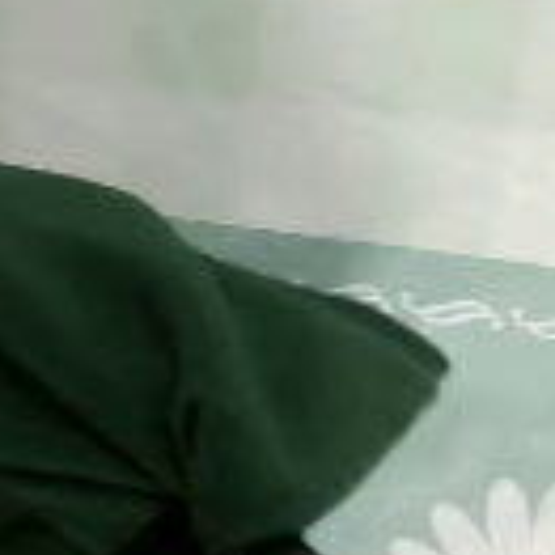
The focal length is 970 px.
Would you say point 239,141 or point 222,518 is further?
point 239,141

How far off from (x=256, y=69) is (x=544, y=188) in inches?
3.99

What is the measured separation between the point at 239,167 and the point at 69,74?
0.066 m

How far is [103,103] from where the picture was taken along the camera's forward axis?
331mm

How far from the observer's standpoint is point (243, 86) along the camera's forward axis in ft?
1.066

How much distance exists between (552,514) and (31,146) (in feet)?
0.750

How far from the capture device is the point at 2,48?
1.082 feet

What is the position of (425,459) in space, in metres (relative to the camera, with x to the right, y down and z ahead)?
(0.054, 0.067, 0.355)

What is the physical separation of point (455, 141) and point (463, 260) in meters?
0.040

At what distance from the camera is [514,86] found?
12.45 inches

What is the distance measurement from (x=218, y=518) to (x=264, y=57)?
0.187m

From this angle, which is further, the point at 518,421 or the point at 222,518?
the point at 518,421

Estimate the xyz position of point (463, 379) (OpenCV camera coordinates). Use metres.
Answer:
(0.065, 0.036, 0.345)

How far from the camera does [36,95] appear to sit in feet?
1.093

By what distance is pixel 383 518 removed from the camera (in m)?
0.364

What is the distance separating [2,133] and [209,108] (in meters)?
0.075

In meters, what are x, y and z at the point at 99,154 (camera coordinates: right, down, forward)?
(-0.062, -0.043, 0.337)

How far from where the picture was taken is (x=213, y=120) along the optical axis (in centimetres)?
32.9

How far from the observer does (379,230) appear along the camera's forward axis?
13.15 inches

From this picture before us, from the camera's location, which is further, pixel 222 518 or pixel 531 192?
pixel 531 192

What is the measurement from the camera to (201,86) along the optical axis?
326mm
